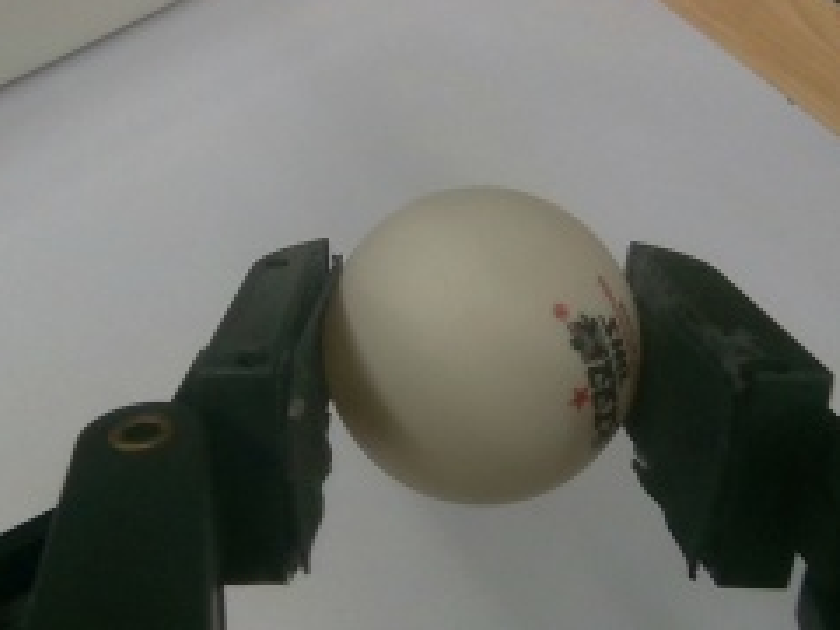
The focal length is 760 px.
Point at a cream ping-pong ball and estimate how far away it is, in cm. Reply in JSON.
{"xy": [481, 323], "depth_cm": 7.9}
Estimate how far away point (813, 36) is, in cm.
39.4
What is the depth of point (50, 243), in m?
0.299
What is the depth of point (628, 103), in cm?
34.3
